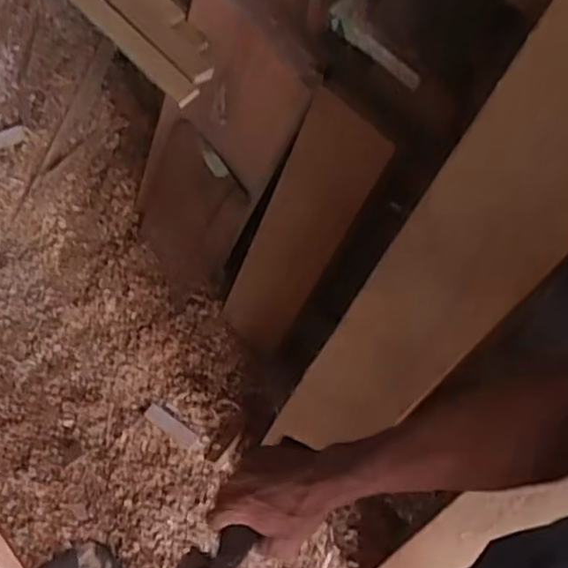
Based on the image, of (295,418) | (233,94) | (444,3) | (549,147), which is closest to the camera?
(549,147)

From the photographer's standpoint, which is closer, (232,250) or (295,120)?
(295,120)

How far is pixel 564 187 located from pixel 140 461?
3.138 ft

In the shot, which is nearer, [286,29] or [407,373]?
[407,373]

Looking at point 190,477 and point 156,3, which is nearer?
point 156,3

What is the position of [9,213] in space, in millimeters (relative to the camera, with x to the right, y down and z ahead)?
(-662, -167, 1616)

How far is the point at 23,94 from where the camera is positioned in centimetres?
169.0

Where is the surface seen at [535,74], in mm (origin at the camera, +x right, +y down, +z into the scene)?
(195, -159, 637)

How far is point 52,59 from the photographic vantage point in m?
1.680

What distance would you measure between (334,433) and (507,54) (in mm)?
532

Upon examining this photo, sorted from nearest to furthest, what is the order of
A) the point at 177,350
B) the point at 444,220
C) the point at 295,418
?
the point at 444,220, the point at 295,418, the point at 177,350

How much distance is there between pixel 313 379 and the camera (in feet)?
3.418

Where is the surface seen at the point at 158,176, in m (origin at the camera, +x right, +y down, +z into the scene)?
(-0.255, -0.203, 1.391)

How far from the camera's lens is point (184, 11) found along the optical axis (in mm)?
1165

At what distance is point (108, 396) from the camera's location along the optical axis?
141.5cm

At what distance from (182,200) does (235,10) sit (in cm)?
39.3

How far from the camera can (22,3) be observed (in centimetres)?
167.9

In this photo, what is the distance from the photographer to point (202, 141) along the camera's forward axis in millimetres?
1318

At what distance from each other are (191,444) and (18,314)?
510 mm

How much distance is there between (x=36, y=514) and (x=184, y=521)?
0.303 m

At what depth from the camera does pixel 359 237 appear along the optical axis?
51.03 inches

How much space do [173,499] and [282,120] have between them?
744 millimetres

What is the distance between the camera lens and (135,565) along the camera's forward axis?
121.1 centimetres
